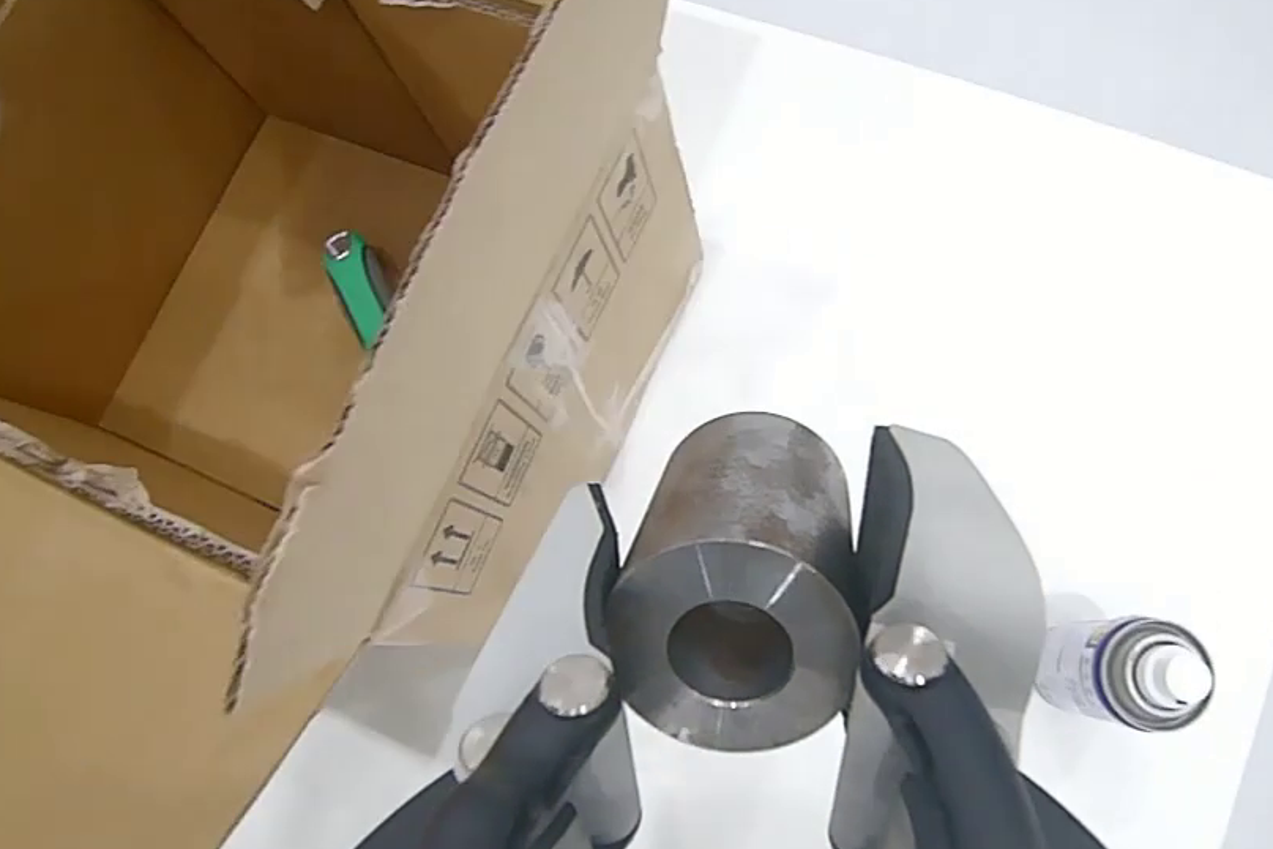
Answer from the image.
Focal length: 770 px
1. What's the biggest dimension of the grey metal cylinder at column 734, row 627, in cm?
5.2 cm
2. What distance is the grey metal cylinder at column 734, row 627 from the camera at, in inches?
4.4 in
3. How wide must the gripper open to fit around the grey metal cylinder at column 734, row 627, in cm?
3.5 cm
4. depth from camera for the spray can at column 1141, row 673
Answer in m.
0.285 m
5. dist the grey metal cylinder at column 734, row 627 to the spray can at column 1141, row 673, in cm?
23.5 cm
